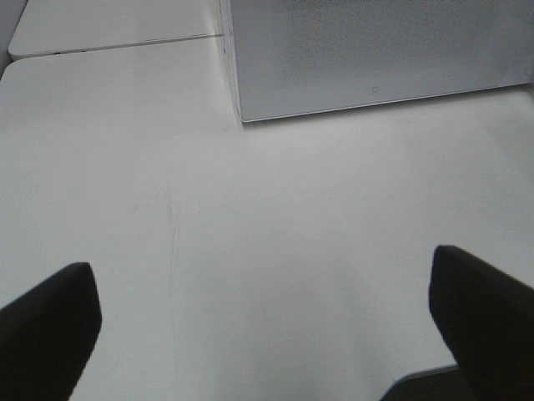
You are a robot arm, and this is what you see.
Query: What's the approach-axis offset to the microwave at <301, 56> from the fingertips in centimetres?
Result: 37.9
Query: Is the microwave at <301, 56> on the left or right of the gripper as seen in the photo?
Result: right
